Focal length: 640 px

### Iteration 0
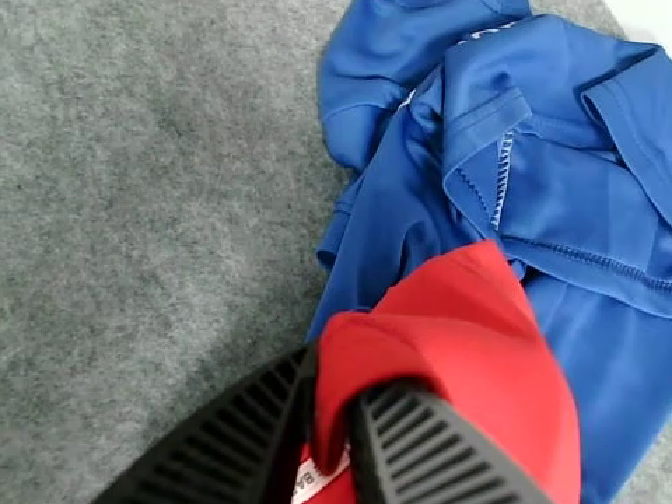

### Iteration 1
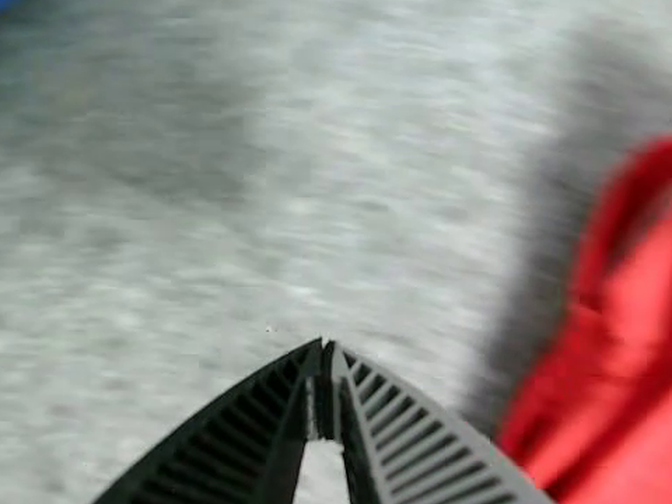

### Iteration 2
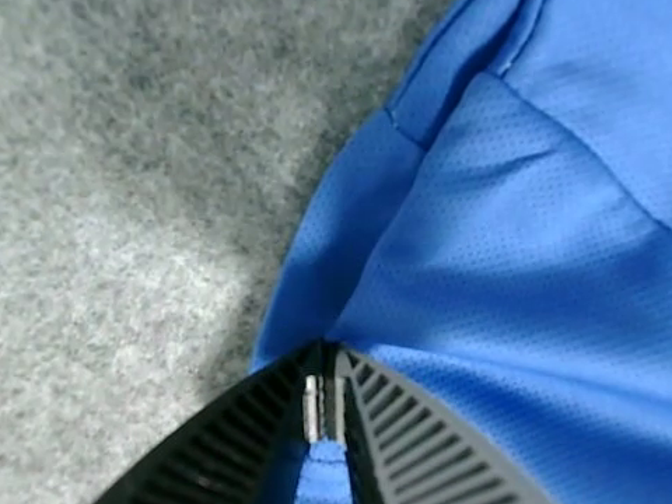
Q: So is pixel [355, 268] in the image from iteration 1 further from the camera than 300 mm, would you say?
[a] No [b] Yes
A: [a] No
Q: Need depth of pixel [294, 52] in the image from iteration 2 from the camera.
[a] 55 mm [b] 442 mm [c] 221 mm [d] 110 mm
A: [d] 110 mm
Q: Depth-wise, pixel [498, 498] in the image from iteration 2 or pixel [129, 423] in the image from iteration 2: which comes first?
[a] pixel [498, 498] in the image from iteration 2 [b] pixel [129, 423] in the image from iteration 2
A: [a] pixel [498, 498] in the image from iteration 2
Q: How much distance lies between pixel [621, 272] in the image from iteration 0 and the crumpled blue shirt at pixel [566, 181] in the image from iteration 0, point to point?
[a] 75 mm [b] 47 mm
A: [b] 47 mm
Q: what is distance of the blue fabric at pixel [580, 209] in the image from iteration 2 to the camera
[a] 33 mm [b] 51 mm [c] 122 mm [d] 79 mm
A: [c] 122 mm
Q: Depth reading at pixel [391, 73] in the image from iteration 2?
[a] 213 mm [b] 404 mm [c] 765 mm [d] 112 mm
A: [d] 112 mm
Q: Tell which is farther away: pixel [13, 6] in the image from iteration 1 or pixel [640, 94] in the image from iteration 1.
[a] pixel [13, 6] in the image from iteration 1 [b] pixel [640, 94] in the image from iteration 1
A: [b] pixel [640, 94] in the image from iteration 1
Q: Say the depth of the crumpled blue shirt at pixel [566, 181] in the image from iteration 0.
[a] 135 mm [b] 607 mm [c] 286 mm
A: [c] 286 mm
